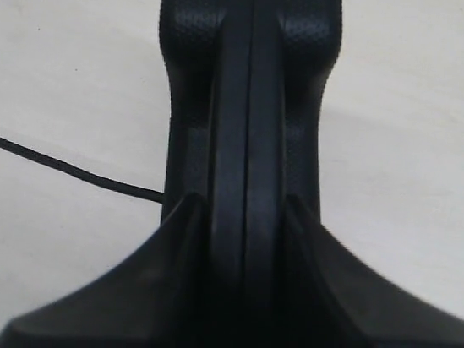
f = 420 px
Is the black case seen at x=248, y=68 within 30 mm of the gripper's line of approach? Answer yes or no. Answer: No.
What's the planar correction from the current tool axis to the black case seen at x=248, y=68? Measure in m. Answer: 0.004 right, 0.048 up
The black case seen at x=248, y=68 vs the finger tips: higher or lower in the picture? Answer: Higher.
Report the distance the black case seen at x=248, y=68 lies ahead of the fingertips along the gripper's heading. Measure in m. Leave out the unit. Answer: 0.015
